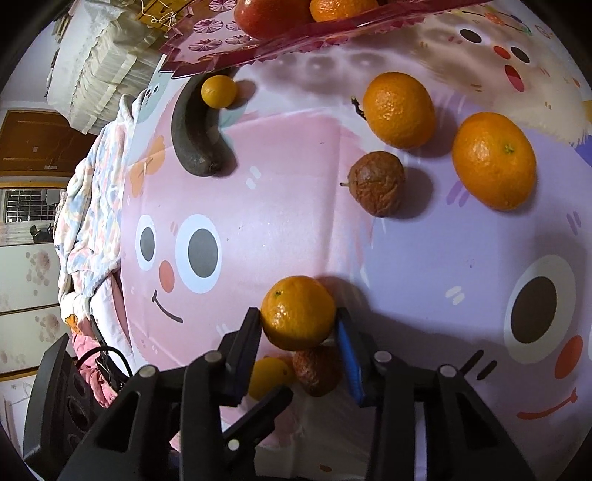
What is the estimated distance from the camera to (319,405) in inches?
5.45

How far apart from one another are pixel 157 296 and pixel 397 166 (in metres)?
0.27

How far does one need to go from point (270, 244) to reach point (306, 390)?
0.311 ft

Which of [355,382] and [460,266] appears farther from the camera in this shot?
[460,266]

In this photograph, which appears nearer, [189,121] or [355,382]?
[355,382]

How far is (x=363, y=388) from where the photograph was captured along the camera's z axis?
6.7cm

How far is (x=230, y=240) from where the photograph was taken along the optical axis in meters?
0.16

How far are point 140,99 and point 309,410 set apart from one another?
3.093 ft

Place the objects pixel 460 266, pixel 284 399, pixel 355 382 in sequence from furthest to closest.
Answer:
pixel 284 399
pixel 460 266
pixel 355 382

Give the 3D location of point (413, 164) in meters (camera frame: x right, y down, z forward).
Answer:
(0.063, -0.049, 0.104)

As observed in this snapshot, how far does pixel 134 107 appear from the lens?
0.52 m

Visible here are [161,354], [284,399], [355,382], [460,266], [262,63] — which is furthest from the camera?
[161,354]

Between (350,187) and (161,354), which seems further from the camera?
(161,354)

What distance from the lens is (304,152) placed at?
132mm

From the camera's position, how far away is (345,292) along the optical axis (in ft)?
0.41

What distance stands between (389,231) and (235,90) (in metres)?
0.16

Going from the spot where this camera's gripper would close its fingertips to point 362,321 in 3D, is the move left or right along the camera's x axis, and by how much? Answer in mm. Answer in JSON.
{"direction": "right", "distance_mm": 36}

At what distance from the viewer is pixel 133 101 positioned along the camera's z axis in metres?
0.56

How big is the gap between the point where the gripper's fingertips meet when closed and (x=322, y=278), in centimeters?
2.7

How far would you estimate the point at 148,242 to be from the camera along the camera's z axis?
22.9 centimetres

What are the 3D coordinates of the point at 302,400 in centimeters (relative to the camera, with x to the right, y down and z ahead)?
(0.4, 11.0, 14.5)

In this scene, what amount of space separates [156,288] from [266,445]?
214mm

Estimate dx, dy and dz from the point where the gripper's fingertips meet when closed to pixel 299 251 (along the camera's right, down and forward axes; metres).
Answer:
(0.000, -0.039, 0.009)

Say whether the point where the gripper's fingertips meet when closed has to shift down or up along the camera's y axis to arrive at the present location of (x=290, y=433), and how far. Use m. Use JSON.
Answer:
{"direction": "down", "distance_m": 0.120}

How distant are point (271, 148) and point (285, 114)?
28mm

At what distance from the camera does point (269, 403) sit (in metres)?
0.11

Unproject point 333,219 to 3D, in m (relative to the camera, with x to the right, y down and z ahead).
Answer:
(0.021, -0.020, 0.127)
